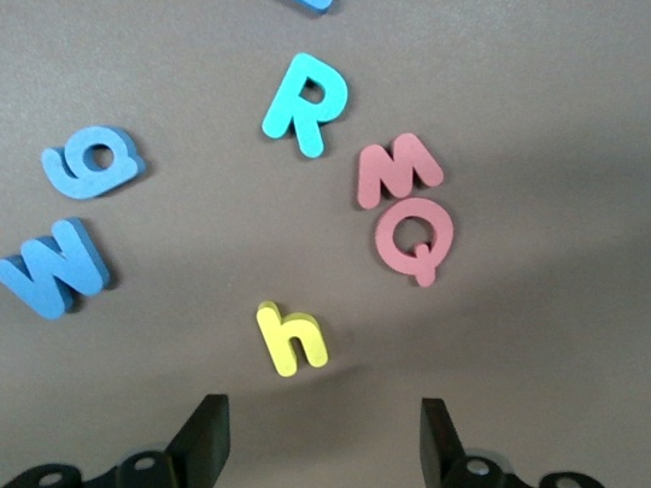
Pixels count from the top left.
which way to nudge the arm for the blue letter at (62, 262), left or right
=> left
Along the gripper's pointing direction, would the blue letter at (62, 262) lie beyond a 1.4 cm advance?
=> Yes.
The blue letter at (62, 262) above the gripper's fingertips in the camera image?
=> Yes.
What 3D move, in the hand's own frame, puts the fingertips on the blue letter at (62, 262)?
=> 10.6 cm left, 5.7 cm up, 2.6 cm forward.
